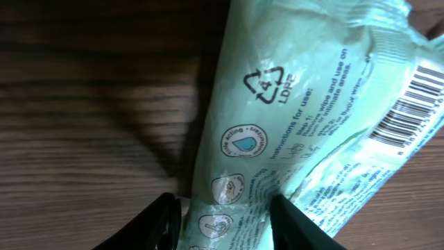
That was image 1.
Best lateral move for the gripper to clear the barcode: left.
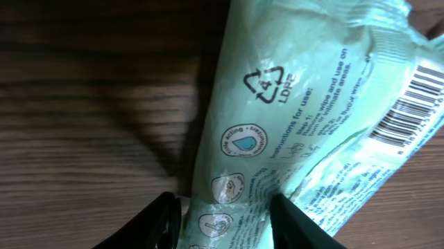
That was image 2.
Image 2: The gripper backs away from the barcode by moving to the left.
